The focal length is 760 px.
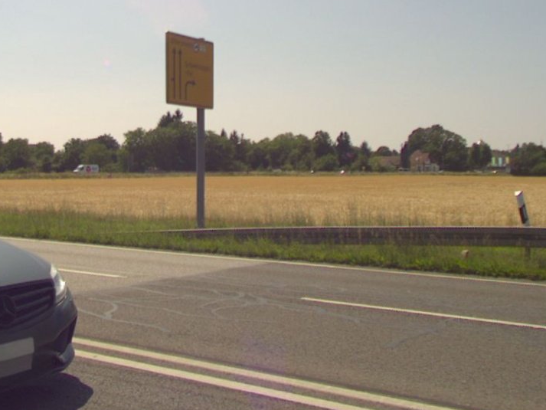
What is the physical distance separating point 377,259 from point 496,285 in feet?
7.71

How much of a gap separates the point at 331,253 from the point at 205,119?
7945 mm

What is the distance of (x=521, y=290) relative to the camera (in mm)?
10759

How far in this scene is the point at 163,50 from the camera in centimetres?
1856

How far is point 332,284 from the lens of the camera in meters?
10.6

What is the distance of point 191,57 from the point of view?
789 inches

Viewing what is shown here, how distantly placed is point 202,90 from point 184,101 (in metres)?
1.04

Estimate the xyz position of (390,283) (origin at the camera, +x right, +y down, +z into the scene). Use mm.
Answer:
(1561, 1028, 11114)

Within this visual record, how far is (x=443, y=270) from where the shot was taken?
12.6 m

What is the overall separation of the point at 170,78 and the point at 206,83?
1.73 meters

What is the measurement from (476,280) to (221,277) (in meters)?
3.66

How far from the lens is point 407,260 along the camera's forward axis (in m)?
12.9

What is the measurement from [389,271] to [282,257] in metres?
1.94

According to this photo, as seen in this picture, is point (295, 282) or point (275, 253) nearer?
point (295, 282)

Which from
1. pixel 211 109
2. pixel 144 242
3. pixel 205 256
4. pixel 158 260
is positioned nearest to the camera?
pixel 158 260

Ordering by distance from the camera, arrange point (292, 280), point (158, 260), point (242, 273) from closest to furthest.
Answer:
1. point (292, 280)
2. point (242, 273)
3. point (158, 260)

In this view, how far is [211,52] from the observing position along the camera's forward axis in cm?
2069

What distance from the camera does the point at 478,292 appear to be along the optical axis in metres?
10.4

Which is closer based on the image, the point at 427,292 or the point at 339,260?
the point at 427,292

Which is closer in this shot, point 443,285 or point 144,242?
point 443,285

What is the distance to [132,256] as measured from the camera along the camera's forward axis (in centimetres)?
1421

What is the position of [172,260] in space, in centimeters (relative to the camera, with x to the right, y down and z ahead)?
(-181, 97, 1373)

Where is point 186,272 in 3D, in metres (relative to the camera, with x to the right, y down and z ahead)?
(-1.34, 1.01, 11.79)
